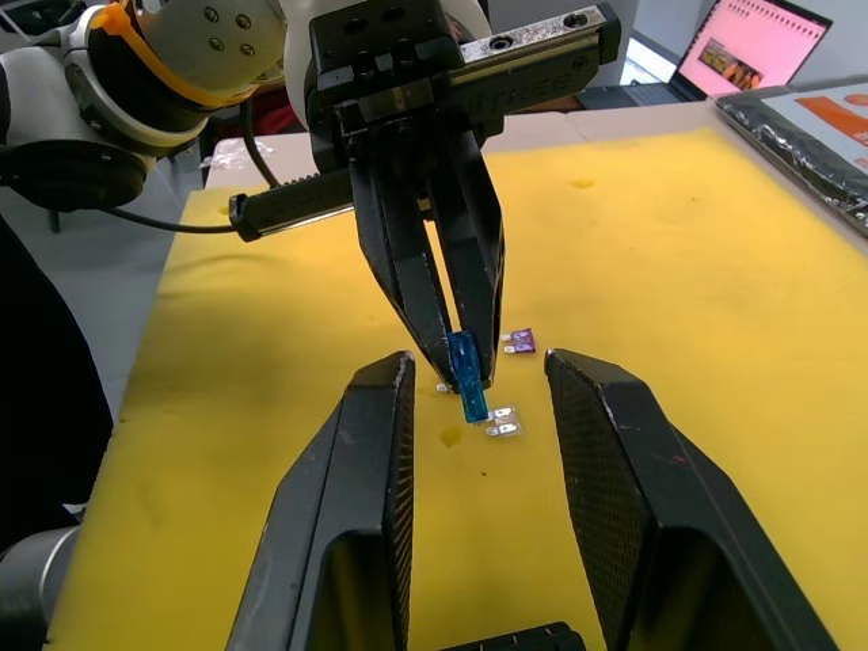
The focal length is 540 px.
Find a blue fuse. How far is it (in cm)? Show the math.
Pixel: (463, 349)
Opposite edges: (458, 333), (478, 421)
Size in the image = sqrt((478 - 458)^2 + (421 - 333)^2) = 90 px
Physical size: about 1.9 cm
Distance = focal length * physical size / size in the image = 540 * 1.9 / 90 = 11.4 cm
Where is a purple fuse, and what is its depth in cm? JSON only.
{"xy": [522, 345], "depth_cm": 32.7}
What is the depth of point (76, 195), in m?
0.27
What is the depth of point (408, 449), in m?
0.08
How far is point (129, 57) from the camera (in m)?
0.22
